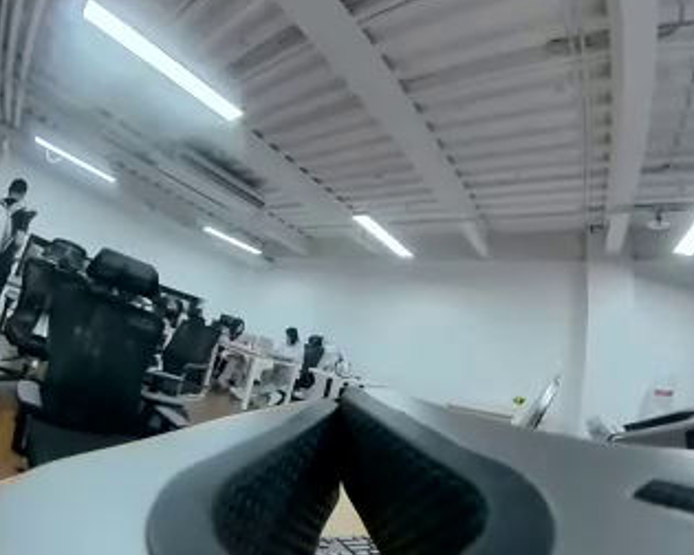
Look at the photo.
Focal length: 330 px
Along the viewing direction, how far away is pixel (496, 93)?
Approximately 196.8 cm.
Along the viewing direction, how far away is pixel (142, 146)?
Approximately 320.7 cm.
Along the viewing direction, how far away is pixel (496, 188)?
Approximately 312.1 cm.
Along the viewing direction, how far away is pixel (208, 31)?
Approximately 184.0 cm.
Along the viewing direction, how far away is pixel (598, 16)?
Approximately 122.6 cm.
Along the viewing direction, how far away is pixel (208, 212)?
Approximately 442.8 cm.
